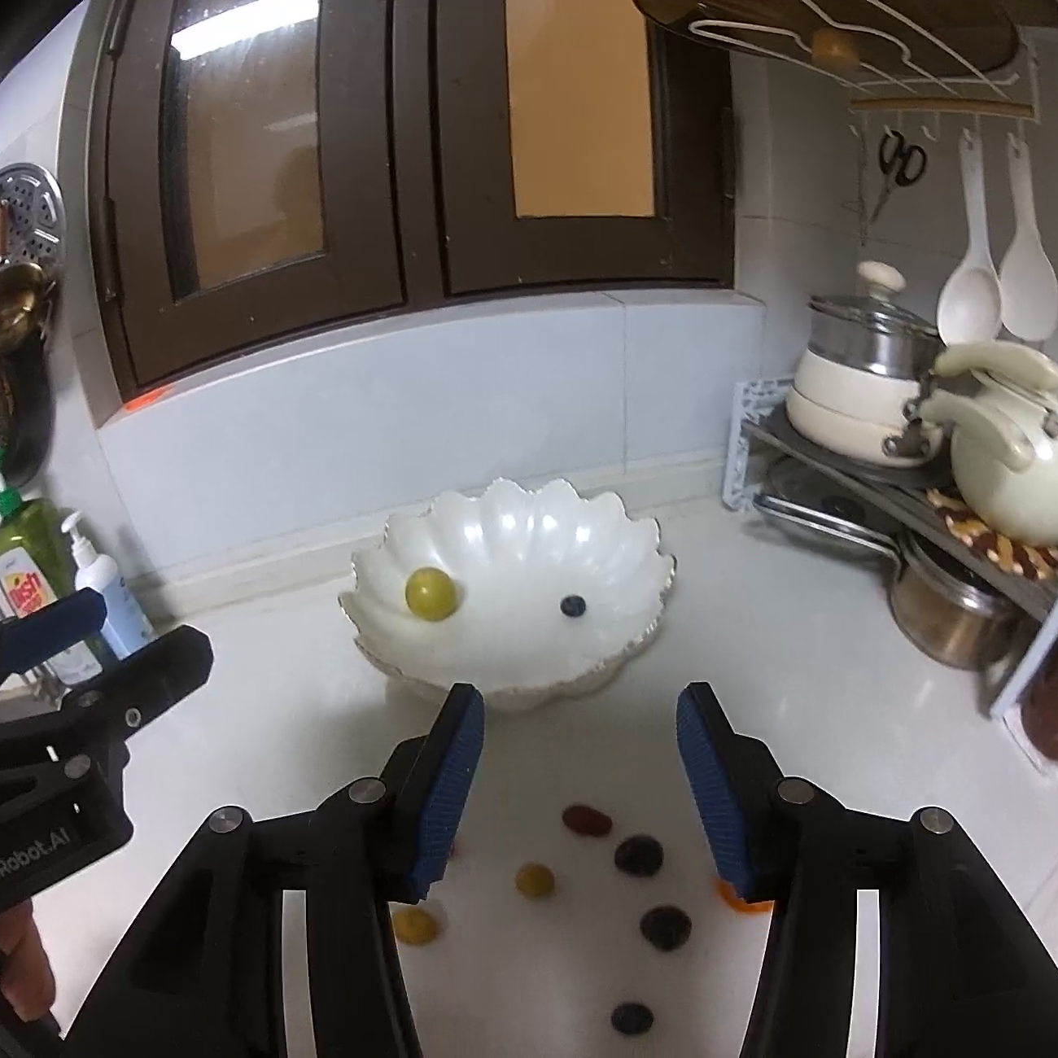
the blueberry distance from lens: 43.7 cm
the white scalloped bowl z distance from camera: 47.6 cm
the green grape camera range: 42.5 cm
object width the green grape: 5.1 cm
